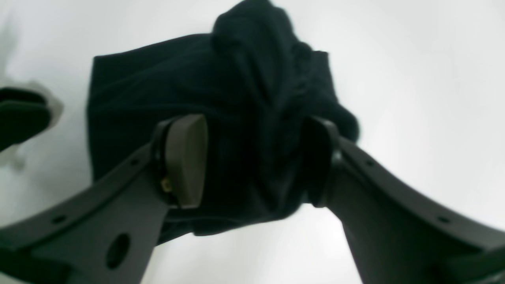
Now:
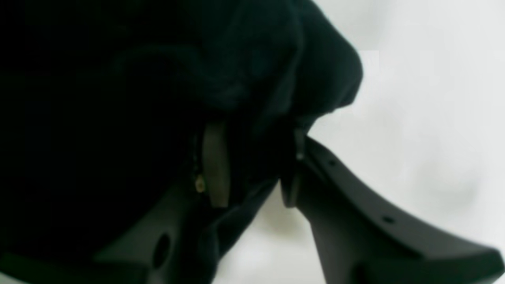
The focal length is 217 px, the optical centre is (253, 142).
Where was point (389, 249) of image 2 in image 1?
on the gripper
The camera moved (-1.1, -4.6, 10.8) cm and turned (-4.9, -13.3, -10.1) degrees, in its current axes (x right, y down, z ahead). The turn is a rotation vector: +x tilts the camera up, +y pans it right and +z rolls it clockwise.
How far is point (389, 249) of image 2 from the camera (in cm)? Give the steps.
Same point in image 1: it moves with the camera, so can't triangulate
Depth ≈ 4.9 cm
